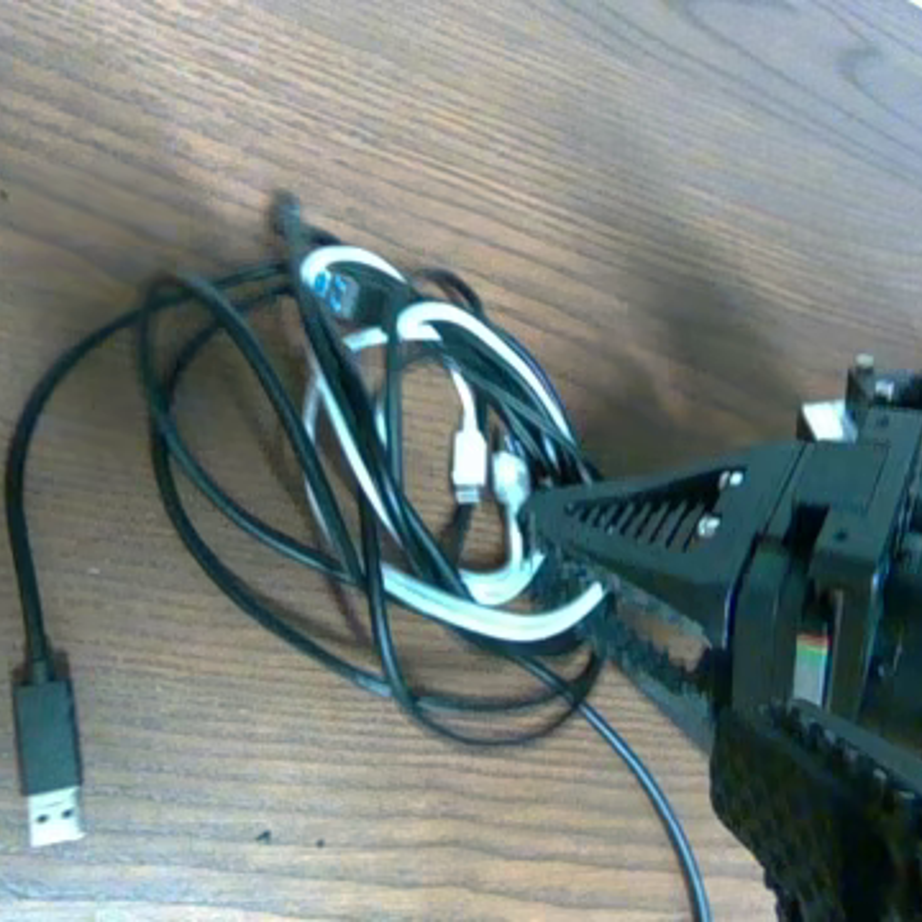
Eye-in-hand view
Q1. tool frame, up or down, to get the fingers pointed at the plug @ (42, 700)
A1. down

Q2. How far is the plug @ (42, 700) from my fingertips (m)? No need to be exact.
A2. 0.15

